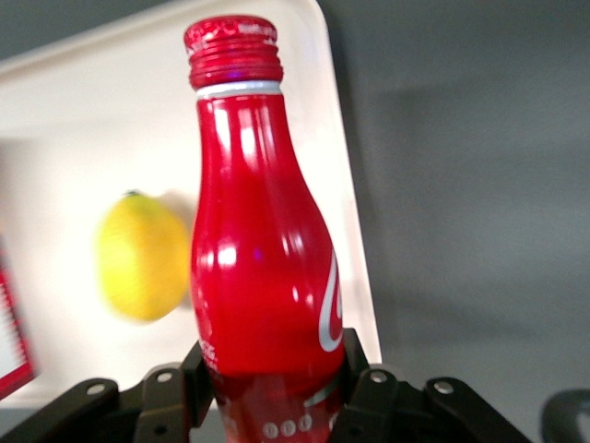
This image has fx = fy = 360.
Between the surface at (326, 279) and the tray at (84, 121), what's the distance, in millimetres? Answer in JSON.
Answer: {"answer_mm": 233}
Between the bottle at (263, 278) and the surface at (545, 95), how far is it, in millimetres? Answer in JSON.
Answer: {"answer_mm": 189}
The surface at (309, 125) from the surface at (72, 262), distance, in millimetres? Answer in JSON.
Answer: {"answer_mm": 212}
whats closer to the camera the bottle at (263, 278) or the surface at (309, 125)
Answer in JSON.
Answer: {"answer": "bottle at (263, 278)"}
